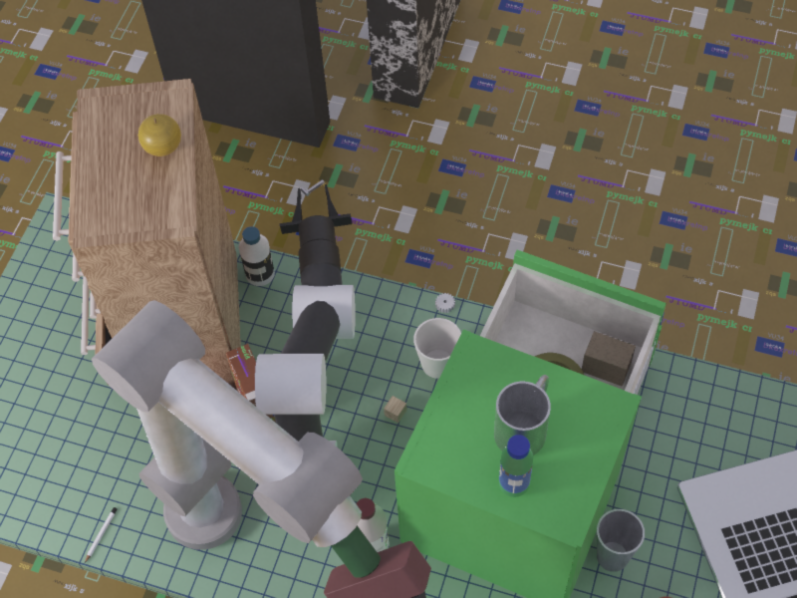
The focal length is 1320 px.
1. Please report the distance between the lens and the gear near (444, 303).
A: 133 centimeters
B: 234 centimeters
B: 234 centimeters
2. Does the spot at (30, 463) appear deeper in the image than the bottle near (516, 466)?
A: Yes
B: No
A: Yes
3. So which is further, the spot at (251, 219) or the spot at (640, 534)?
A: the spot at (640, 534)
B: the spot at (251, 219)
B: the spot at (251, 219)
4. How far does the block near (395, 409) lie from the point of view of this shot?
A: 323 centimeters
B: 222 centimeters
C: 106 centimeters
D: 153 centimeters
B: 222 centimeters
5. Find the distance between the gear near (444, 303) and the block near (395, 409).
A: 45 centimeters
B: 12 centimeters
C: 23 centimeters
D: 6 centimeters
C: 23 centimeters
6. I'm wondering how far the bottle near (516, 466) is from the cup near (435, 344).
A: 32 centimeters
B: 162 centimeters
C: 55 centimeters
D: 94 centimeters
C: 55 centimeters
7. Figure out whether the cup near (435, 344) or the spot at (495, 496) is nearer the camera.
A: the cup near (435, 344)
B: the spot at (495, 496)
B: the spot at (495, 496)
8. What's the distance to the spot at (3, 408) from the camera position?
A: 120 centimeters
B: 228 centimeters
B: 228 centimeters
